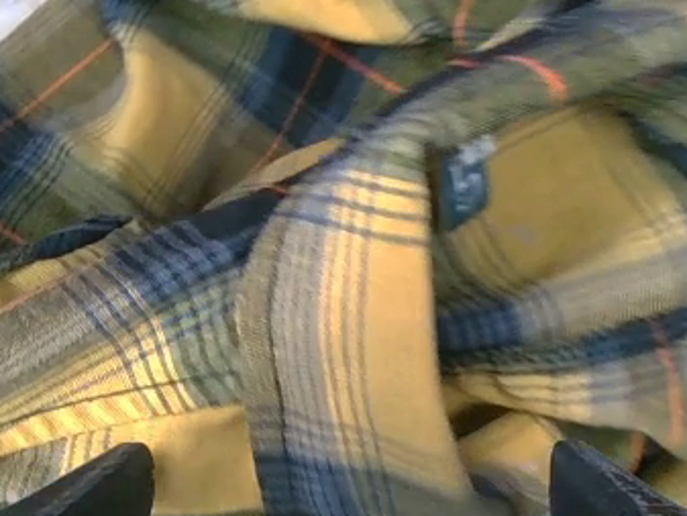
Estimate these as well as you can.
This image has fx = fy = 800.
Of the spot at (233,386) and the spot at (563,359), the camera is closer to the spot at (233,386).
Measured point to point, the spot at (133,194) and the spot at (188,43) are 6.4 cm apart.
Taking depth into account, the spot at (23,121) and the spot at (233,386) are 19.9 cm apart.
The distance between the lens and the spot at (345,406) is 13.2 cm.
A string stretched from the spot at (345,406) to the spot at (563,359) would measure 7.7 cm.
